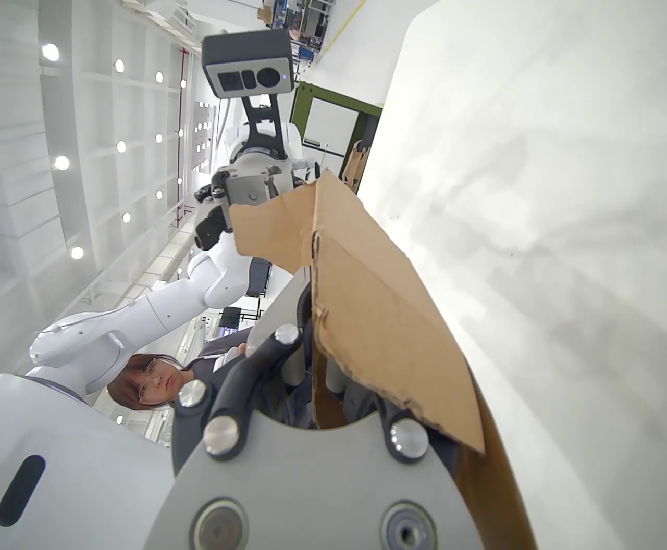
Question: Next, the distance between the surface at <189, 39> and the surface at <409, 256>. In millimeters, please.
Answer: About 7826 mm

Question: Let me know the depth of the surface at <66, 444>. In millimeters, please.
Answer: About 258 mm

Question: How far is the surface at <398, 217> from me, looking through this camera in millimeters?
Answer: About 431 mm

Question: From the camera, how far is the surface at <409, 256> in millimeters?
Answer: About 384 mm

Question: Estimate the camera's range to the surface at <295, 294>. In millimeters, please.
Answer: About 103 mm

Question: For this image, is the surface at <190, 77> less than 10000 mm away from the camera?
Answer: Yep

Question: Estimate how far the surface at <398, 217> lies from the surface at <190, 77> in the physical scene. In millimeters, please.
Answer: About 8266 mm

